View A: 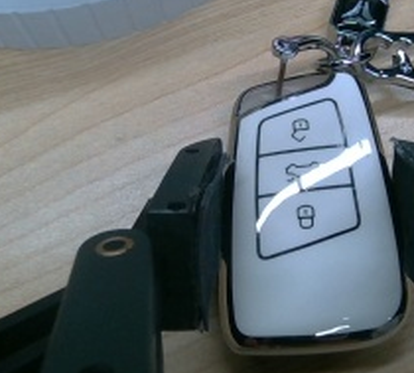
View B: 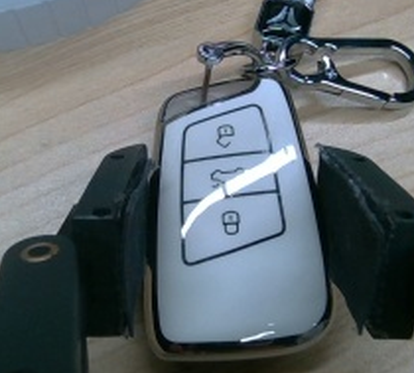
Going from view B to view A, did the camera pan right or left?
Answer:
Left
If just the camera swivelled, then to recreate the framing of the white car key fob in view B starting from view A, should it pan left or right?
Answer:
Right
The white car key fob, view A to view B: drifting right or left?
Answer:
Left
